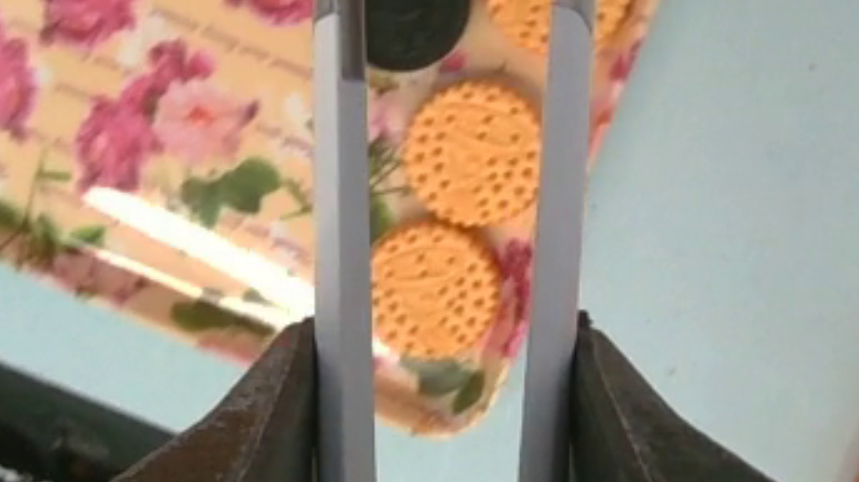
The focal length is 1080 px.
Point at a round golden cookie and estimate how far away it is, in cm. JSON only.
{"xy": [430, 265], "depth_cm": 35.9}
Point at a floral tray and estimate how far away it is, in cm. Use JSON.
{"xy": [26, 53], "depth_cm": 37.7}
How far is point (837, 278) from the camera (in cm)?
35.4
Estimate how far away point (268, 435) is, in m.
0.102
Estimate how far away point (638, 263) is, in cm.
36.3
